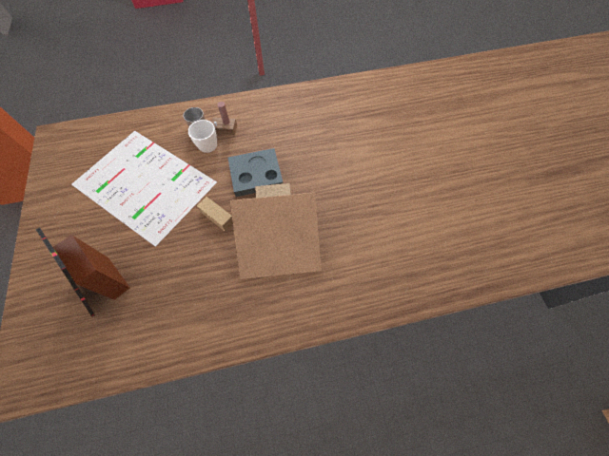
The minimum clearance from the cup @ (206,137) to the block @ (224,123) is 0.4 inches.
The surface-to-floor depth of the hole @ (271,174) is 0.8 inches.
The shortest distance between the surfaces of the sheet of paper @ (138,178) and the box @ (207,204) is 0.9 inches.
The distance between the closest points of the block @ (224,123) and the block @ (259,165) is 3.4 inches.
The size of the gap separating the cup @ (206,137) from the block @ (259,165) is 2.2 inches.
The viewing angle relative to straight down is 26°.
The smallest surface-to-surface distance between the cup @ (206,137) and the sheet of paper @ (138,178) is 1.9 inches.
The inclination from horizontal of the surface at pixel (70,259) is 0°.
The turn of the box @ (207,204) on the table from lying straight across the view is 38°.
